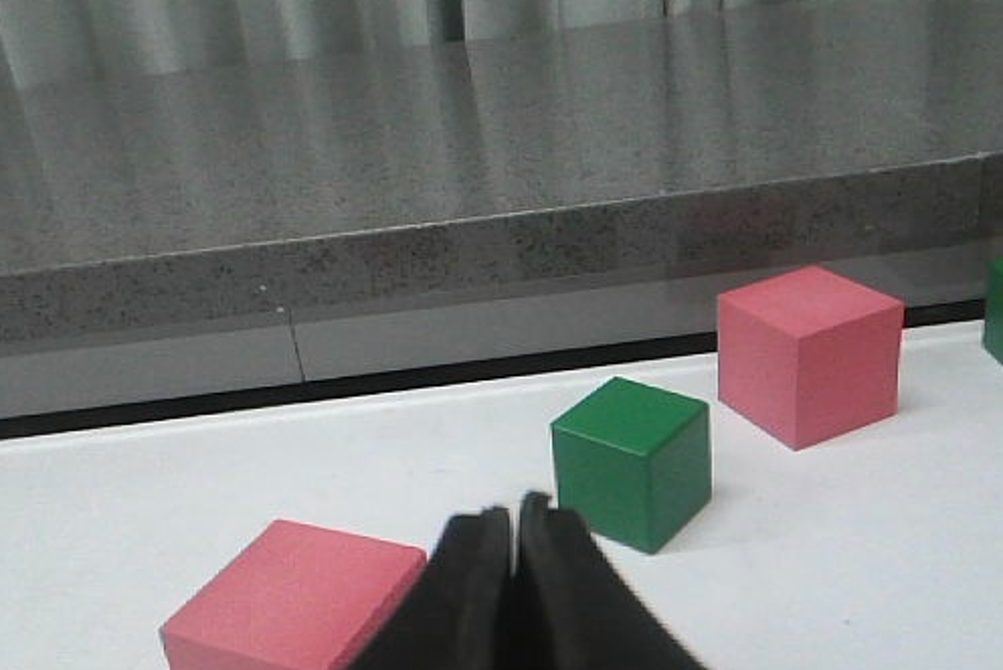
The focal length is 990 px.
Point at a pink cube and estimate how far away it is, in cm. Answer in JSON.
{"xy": [807, 339], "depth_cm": 43.9}
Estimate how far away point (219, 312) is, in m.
0.531
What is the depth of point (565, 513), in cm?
11.9
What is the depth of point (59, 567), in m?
0.443
